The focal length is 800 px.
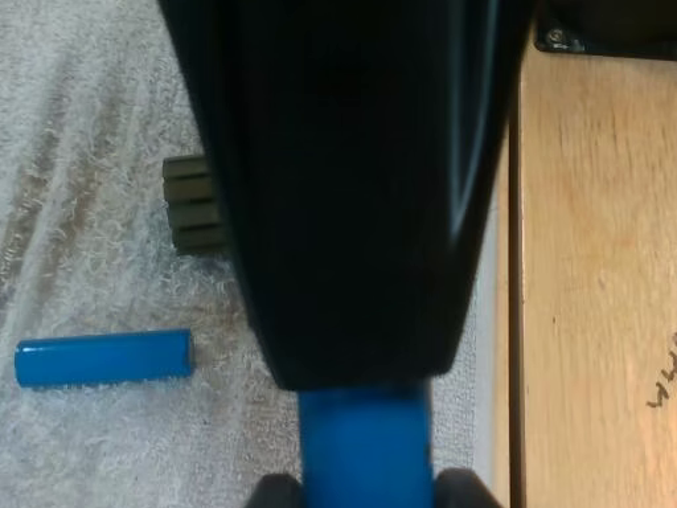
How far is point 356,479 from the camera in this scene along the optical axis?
0.085 metres

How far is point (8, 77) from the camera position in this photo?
38.3 centimetres

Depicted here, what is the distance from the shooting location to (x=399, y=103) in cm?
6.1

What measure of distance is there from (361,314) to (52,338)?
0.277 metres

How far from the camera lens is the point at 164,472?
0.296 metres

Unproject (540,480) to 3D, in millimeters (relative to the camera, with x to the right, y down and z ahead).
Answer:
(74, 84, 295)

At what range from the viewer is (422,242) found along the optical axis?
66 mm

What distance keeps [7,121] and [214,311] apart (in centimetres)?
13.8

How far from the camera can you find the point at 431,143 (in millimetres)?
63

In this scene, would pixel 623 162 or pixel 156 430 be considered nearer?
pixel 156 430

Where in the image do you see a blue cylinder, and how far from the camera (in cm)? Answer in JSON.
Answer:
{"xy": [364, 463], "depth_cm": 8.4}

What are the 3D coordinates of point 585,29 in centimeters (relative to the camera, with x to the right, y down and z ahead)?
(11.6, -10.6, 38.9)

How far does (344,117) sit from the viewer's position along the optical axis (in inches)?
2.43

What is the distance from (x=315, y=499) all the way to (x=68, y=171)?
0.992ft

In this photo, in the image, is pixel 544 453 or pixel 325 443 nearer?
pixel 325 443

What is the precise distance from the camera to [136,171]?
0.359m

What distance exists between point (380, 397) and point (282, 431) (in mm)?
229

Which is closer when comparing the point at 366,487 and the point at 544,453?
the point at 366,487
